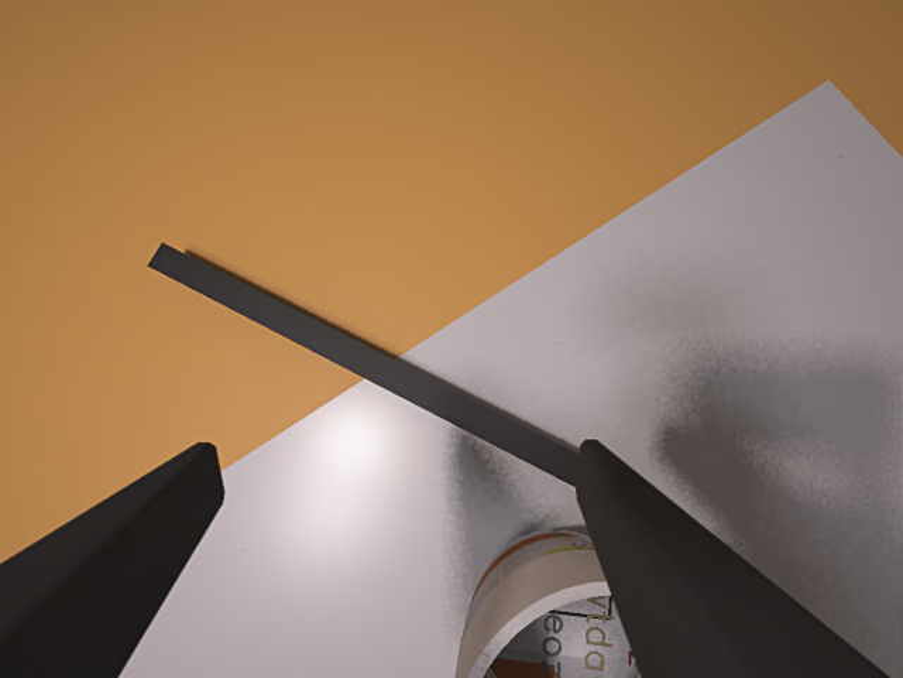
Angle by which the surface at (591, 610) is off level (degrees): 0
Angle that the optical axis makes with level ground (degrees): 79
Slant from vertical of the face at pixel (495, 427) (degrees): 90
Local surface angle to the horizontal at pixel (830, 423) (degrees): 0
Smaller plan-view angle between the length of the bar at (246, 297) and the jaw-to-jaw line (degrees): 27
